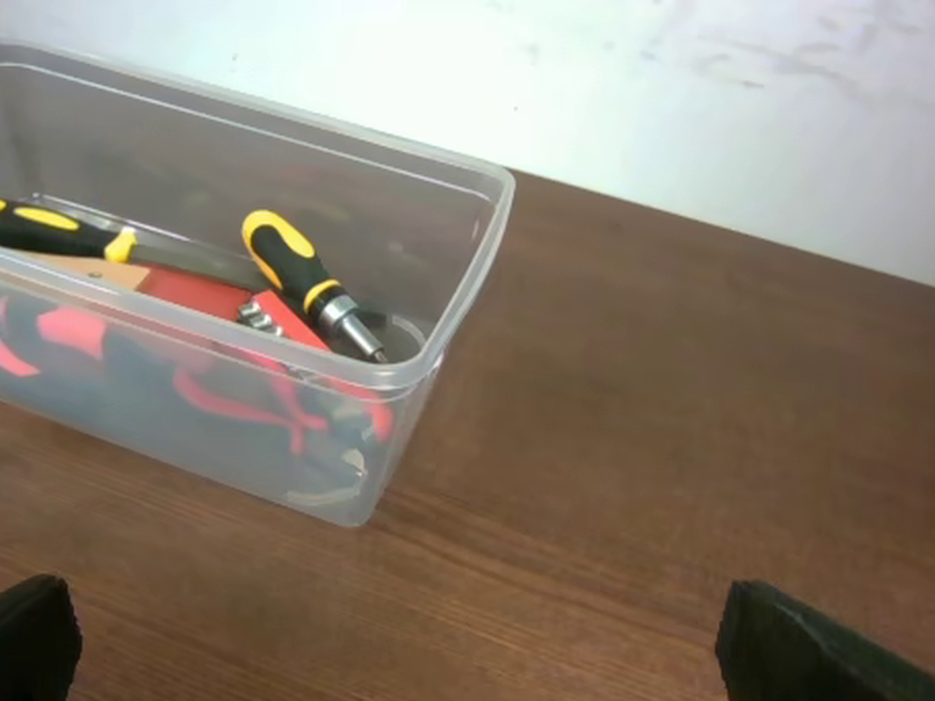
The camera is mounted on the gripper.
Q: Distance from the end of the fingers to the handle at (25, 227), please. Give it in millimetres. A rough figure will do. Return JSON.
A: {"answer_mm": 364}
